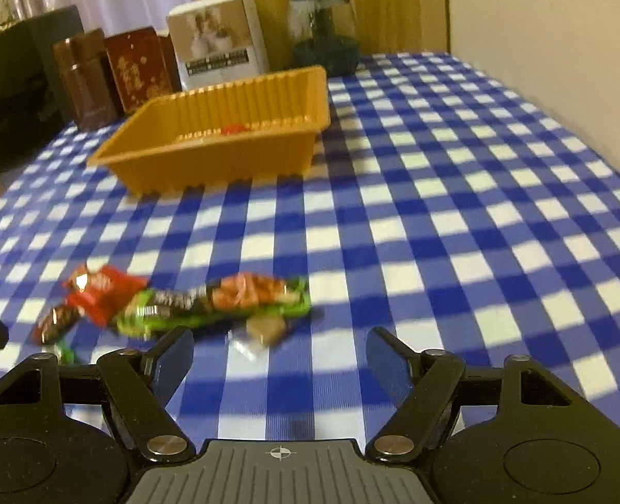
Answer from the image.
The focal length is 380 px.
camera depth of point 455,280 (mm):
270
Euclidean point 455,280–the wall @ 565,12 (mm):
407
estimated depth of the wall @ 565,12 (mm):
347
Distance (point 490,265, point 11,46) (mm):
1070
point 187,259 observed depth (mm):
329
